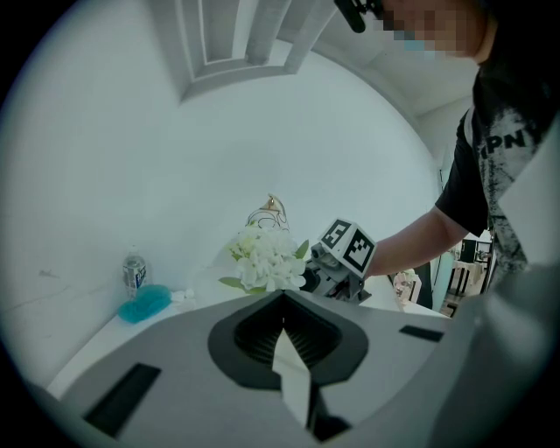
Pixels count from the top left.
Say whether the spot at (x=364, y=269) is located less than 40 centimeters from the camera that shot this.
Yes
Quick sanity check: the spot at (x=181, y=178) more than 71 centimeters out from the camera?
No
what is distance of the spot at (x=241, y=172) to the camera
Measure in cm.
45.7 centimeters
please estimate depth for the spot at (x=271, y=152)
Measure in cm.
46.4 centimeters
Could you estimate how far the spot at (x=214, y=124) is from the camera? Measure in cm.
39.5 centimeters
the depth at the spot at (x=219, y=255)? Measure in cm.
46.6 centimeters
